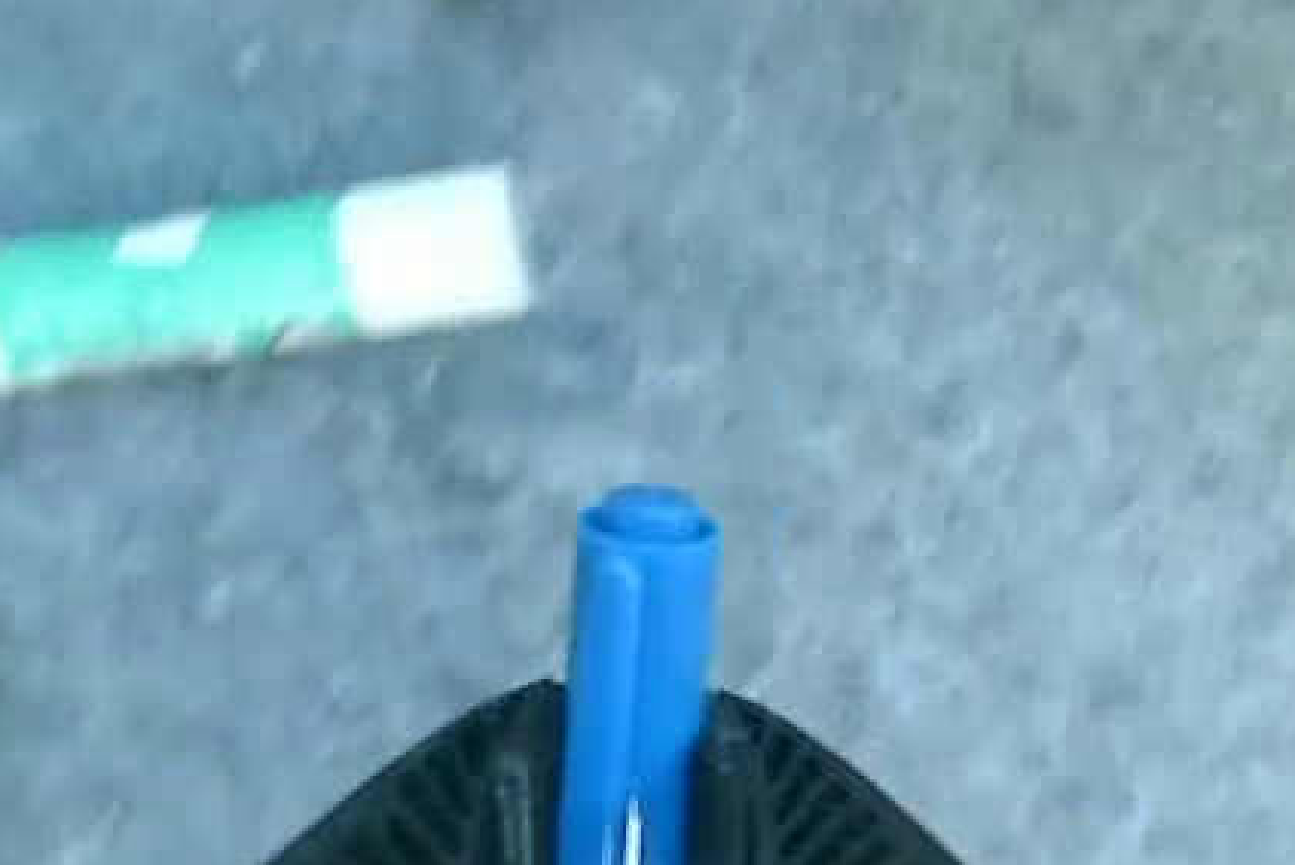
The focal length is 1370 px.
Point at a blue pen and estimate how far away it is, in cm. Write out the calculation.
Position in the image: (645, 566)
Endpoints: (561, 836), (689, 846)
Apparent size = sqrt((689 - 561)**2 + (846 - 836)**2) = 128 px
Actual size ~ 1.1 cm
Depth = focal length * actual size / apparent size = 1370 * 1.1 / 128 = 11.8 cm
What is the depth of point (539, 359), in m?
0.199
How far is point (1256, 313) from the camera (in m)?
0.200
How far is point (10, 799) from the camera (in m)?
0.212
